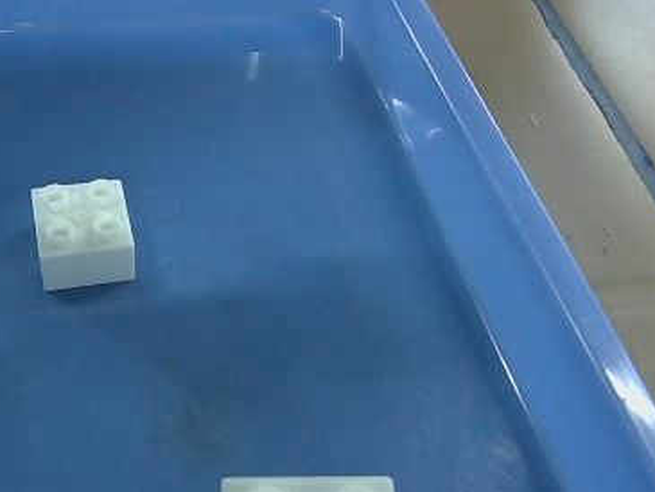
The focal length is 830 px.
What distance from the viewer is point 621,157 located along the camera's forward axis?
0.38 meters

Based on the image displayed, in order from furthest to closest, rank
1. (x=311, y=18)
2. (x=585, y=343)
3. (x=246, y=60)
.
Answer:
(x=311, y=18) → (x=246, y=60) → (x=585, y=343)

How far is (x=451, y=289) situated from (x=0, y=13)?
0.757ft

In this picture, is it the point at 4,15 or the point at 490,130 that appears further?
the point at 4,15

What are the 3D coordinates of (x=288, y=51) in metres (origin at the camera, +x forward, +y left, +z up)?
(0.391, 0.019, 0.091)

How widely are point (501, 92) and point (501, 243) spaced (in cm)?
11.7

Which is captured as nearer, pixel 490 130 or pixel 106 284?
pixel 106 284

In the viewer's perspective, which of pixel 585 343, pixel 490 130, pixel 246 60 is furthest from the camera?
pixel 246 60

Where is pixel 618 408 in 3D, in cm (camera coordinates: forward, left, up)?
(25.7, -8.6, -4.9)

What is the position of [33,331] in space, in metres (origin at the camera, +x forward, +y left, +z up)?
(0.274, 0.099, -0.029)

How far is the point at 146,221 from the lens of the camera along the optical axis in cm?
31.2

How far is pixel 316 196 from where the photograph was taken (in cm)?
33.6

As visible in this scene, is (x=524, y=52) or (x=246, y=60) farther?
(x=524, y=52)

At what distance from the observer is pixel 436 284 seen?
1.038 feet

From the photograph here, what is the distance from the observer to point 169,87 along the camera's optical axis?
362 millimetres

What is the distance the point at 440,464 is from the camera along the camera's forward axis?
269mm

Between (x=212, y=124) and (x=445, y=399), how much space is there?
15.1cm

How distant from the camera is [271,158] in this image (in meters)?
0.34

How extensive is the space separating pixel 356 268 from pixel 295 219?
0.03 metres

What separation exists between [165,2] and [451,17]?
0.14m

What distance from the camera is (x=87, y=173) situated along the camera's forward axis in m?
0.32

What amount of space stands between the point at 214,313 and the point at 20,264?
2.83 inches

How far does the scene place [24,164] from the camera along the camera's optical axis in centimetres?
32.1
